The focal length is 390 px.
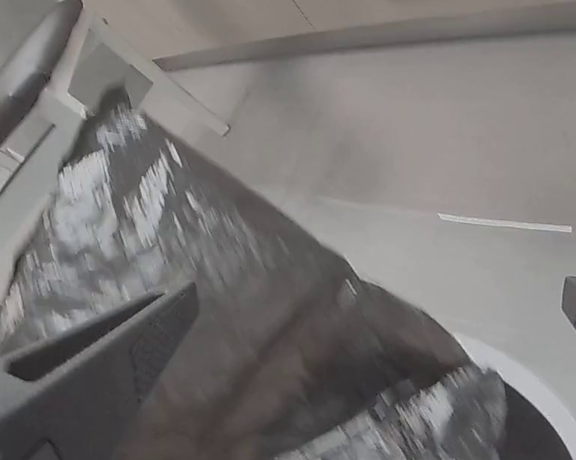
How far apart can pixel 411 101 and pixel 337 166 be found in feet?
0.553

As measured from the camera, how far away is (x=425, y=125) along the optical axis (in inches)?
22.27

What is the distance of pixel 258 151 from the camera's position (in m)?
0.786

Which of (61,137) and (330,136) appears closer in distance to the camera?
(61,137)

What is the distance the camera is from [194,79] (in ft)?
3.558

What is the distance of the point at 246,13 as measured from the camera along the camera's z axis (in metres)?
0.668

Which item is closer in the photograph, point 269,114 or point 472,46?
point 472,46

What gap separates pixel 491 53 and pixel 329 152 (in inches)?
12.98

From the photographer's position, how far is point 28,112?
0.327m

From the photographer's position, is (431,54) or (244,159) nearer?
(431,54)

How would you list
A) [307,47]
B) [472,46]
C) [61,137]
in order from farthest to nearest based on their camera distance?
[307,47] > [472,46] > [61,137]

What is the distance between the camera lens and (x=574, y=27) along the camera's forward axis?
434mm

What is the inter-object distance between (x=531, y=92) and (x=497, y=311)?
0.316 meters

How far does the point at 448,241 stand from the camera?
0.489 m

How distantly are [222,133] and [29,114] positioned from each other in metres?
0.560

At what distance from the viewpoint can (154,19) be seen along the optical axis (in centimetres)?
83.1

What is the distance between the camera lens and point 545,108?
1.465 ft

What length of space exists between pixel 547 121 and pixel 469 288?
0.251m

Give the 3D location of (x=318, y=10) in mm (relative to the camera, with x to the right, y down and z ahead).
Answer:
(41, -364, 578)

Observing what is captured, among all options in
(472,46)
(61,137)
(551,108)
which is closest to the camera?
(61,137)

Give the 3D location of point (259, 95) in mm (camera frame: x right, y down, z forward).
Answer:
(-73, -303, 861)

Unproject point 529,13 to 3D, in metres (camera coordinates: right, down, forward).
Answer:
(0.370, -0.315, 0.450)

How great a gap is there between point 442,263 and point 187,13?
0.710 m
